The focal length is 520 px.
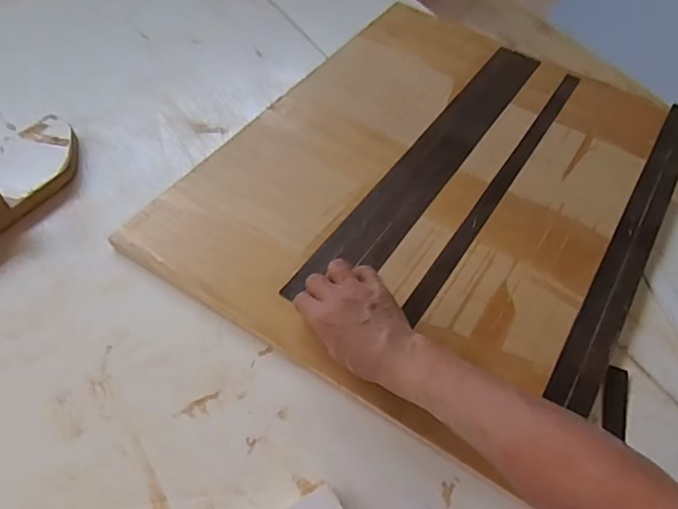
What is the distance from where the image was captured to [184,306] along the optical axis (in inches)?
21.18

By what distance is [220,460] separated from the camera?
1.500 ft

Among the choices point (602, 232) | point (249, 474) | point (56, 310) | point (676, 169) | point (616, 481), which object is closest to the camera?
point (616, 481)

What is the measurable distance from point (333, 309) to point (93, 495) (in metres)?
0.256

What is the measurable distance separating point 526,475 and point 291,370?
0.247 metres

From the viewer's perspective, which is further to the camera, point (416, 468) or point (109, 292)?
point (109, 292)

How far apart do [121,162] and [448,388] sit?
0.499m

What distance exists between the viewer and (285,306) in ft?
1.759

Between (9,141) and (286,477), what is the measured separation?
53.6 centimetres

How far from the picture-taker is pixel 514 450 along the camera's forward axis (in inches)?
13.08

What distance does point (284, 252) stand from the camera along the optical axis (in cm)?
57.1

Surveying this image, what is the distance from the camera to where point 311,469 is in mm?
453

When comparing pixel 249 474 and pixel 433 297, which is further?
pixel 433 297

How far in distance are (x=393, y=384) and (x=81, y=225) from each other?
40.9 centimetres

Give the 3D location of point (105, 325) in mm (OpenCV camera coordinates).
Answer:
(-235, 72, 526)

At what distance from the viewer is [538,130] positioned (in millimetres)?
725

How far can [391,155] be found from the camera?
2.233ft

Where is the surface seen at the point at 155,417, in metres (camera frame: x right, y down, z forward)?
(-0.169, 0.151, 0.476)

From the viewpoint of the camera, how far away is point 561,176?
673mm

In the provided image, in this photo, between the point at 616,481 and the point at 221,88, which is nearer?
the point at 616,481

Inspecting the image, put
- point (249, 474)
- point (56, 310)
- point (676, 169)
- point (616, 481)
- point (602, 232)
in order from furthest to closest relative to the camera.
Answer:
point (676, 169) > point (602, 232) > point (56, 310) > point (249, 474) > point (616, 481)

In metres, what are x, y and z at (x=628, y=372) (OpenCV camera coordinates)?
(0.300, 0.122, 0.524)

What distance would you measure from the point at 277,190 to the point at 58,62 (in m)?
0.427
